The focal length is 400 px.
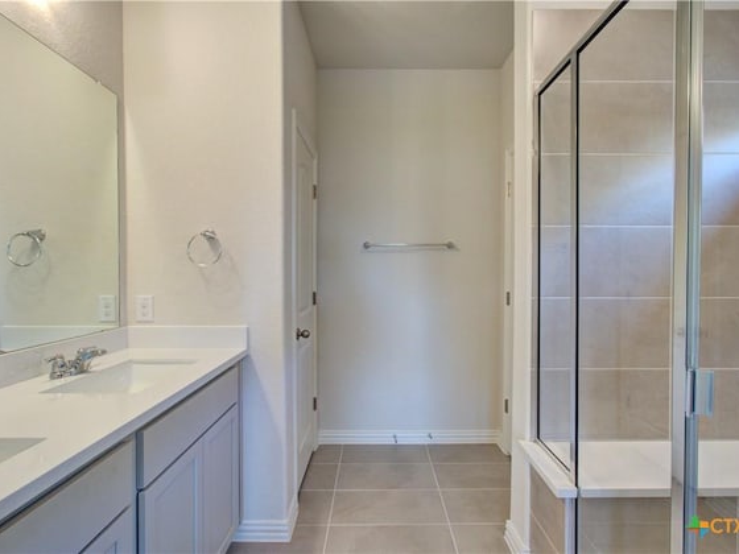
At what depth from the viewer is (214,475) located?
1.55 metres

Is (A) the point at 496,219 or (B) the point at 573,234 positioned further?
(A) the point at 496,219

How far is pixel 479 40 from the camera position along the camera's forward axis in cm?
254

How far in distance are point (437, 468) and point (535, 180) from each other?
6.14 feet

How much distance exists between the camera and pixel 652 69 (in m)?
1.75

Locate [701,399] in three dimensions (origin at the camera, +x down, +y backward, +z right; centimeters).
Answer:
(37, -120, 100)

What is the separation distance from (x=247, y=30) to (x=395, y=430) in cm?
261

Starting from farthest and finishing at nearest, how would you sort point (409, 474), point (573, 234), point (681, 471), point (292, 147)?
1. point (409, 474)
2. point (292, 147)
3. point (573, 234)
4. point (681, 471)

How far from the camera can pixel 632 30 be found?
1.70 meters

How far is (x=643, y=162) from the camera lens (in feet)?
5.84

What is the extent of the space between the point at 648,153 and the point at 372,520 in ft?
7.14

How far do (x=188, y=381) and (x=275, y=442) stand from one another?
2.39 feet

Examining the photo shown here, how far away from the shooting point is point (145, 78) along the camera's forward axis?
6.10ft

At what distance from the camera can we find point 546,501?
1587mm

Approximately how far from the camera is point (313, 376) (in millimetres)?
2765

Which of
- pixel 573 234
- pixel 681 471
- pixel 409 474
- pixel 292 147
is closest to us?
pixel 681 471

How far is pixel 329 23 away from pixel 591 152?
1673 millimetres

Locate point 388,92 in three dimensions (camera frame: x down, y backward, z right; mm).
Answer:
(-1330, -2916, 141)

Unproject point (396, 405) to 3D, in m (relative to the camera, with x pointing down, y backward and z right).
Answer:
(0.94, -2.96, 0.20)

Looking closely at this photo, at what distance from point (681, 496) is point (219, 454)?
1.62 metres

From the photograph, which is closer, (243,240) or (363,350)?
(243,240)

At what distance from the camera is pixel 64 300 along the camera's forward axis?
154 centimetres

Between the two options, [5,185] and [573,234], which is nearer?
[5,185]
